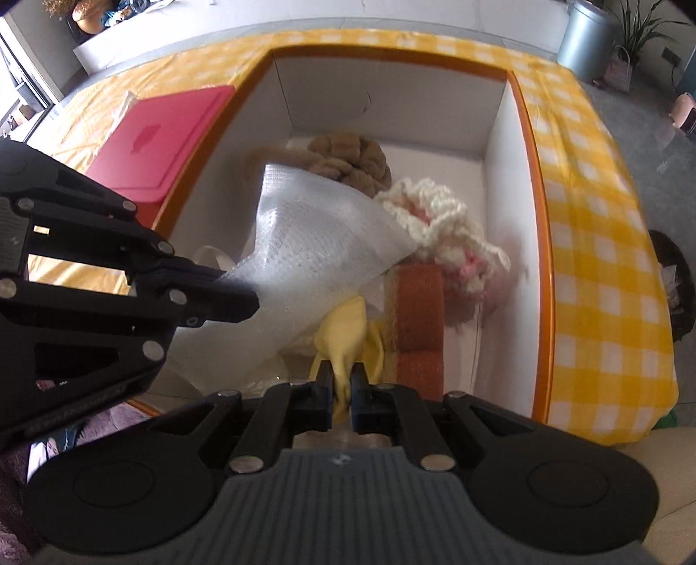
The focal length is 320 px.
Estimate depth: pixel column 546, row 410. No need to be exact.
approx. 12 cm
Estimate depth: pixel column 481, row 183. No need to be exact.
approx. 29 cm
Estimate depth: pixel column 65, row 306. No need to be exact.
approx. 7 cm
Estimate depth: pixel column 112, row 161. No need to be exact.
approx. 19 cm
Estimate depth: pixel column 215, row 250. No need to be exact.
approx. 22 cm
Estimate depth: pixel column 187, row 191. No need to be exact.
approx. 18 cm
